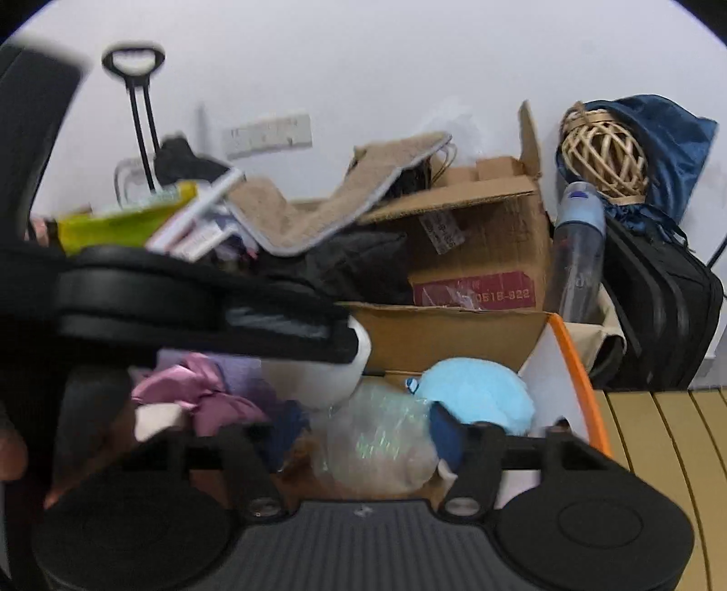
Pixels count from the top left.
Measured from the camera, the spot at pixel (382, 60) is 22.8 inches away.
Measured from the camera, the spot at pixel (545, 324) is 9.1 inches away.
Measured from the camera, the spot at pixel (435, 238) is 16.3 inches away.
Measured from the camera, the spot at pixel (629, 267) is 10.9 inches away.
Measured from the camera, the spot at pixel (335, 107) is 26.4 inches away.
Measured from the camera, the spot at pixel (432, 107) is 24.6 inches away.
